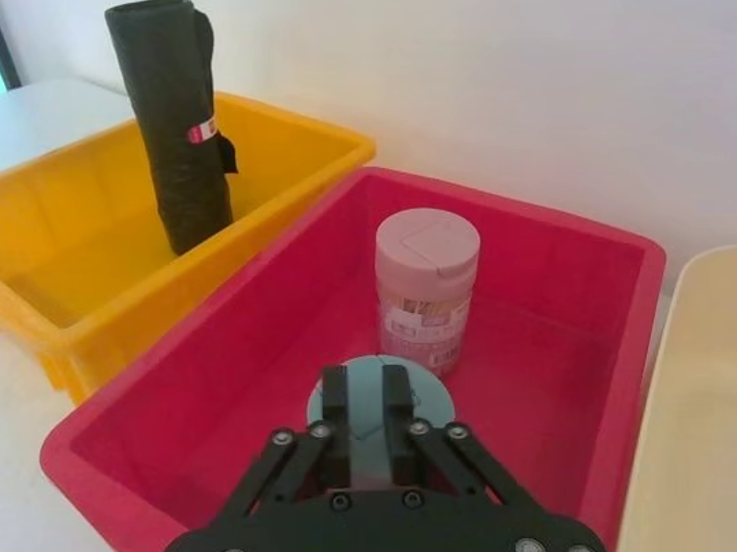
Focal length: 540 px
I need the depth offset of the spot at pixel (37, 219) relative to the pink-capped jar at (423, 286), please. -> approximately 4.2 in
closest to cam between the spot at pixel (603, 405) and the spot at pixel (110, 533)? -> the spot at pixel (110, 533)
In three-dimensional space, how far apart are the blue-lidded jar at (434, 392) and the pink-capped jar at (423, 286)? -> approximately 2.7 in
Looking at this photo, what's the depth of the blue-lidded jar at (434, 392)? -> approximately 7.2 in
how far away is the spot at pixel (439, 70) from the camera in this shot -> approximately 14.7 in
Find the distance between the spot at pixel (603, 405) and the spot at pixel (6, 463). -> approximately 10.7 in
